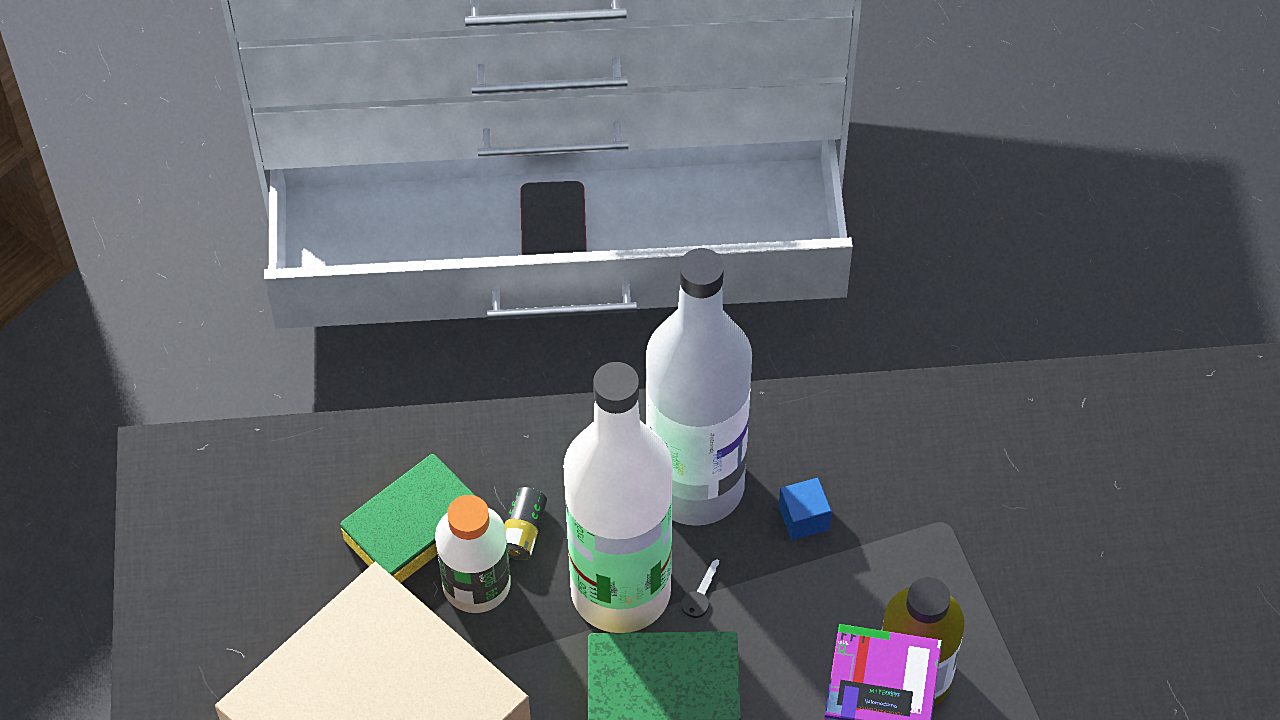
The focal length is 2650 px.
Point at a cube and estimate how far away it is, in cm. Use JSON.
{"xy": [805, 508], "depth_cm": 201.0}
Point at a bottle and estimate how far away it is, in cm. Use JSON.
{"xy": [619, 510], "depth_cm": 182.9}
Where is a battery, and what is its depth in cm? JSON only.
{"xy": [524, 522], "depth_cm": 201.1}
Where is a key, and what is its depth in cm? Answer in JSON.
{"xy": [699, 596], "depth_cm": 200.1}
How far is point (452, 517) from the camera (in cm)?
191.8
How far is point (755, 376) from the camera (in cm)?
300.4
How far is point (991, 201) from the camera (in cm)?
313.0
